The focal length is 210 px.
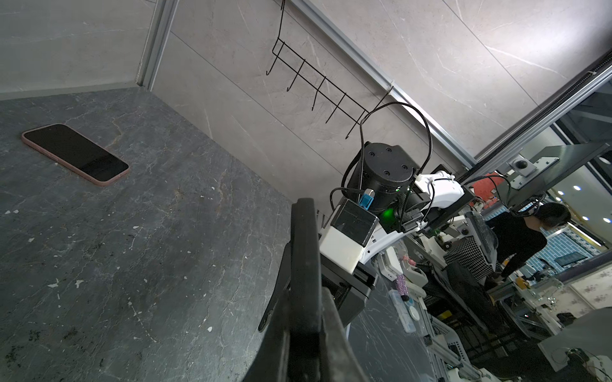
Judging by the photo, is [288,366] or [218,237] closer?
[288,366]

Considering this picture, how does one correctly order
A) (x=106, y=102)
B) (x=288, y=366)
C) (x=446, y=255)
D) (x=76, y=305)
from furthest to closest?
(x=446, y=255) > (x=106, y=102) > (x=76, y=305) > (x=288, y=366)

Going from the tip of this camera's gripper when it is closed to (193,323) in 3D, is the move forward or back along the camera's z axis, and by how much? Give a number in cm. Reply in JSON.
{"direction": "forward", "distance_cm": 26.6}

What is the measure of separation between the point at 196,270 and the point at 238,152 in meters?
0.482

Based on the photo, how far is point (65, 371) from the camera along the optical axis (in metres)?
0.255

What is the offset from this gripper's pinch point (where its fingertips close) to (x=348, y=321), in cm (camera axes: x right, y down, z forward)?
(4.1, 7.3, 10.8)

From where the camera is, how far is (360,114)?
26.69 inches

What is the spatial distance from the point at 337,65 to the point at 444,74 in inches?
11.92

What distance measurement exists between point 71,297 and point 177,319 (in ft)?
0.459

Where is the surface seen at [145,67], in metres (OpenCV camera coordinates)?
(-0.528, -0.356, 0.705)

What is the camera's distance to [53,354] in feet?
0.843

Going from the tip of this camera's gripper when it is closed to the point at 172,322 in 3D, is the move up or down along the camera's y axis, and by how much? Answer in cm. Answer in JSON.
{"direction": "down", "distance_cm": 16.2}

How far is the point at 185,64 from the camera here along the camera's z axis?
71.1 cm

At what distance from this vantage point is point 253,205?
2.126 feet

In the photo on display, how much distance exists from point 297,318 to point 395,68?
69.7 cm

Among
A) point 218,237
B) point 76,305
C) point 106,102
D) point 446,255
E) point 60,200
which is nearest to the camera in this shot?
point 76,305

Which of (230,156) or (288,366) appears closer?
(288,366)

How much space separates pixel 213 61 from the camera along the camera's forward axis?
69.4 centimetres

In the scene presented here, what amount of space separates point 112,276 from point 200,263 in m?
0.134

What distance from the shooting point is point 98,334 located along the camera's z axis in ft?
0.948

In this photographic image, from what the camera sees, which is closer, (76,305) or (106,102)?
(76,305)

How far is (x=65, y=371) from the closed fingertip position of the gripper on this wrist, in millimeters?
364

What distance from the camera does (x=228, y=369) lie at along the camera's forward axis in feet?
1.148

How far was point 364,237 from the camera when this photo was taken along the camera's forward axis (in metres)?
0.184

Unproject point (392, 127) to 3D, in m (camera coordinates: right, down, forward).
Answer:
(0.276, -0.166, 0.681)

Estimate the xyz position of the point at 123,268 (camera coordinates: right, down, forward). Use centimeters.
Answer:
(-30.0, 13.3, 35.3)

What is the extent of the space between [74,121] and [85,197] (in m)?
0.205
